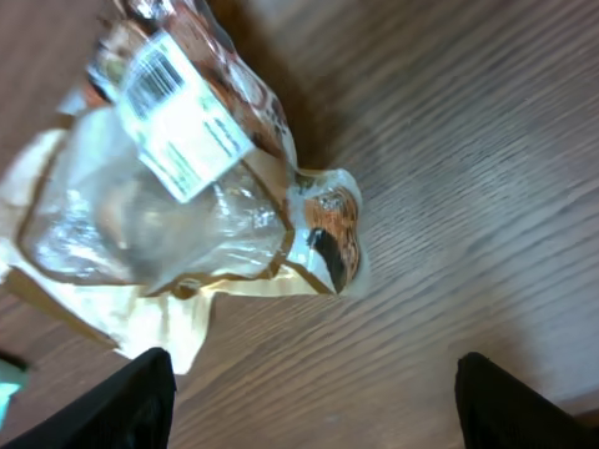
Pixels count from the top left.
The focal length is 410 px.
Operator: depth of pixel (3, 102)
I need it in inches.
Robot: approximately 7 in
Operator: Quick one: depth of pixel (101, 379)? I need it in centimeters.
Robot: approximately 31 cm
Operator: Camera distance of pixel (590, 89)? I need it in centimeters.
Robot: approximately 15 cm
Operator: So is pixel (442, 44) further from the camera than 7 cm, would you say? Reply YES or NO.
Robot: YES
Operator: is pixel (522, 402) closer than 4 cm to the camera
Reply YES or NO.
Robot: NO
